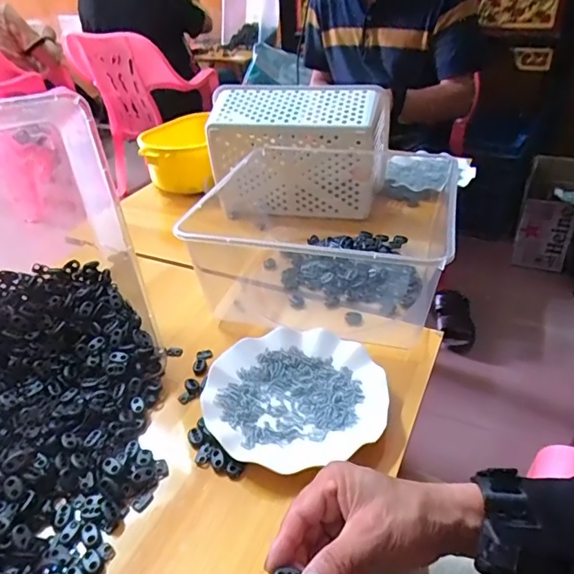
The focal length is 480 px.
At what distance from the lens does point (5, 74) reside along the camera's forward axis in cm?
217.7

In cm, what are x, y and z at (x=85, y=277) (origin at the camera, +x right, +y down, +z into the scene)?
(-24.7, -1.1, 59.1)

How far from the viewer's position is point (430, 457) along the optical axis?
1049mm

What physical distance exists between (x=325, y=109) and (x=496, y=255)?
1.078 metres

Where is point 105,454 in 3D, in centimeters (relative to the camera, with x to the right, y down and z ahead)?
(-17.0, 15.7, 45.1)

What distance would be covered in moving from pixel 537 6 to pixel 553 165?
46.2 centimetres

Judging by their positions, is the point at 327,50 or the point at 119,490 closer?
the point at 119,490

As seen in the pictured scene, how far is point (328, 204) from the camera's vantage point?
0.828m

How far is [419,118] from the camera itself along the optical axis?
1.326 metres

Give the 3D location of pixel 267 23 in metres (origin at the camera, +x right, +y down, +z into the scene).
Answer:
(-0.094, -1.261, 2.316)

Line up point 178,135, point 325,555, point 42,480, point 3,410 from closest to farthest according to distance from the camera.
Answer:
point 325,555 → point 42,480 → point 3,410 → point 178,135

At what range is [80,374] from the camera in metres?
0.530

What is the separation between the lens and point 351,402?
487mm

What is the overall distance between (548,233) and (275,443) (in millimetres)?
1372

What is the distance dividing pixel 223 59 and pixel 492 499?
2416 millimetres

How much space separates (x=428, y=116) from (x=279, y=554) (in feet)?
4.041

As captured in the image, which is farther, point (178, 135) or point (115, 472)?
point (178, 135)

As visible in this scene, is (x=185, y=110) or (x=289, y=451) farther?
(x=185, y=110)

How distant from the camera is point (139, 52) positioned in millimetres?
1732

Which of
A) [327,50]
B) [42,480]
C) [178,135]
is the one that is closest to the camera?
[42,480]

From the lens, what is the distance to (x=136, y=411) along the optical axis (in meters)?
0.492

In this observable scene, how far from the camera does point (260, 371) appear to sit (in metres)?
0.530

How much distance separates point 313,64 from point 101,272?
1.147 meters
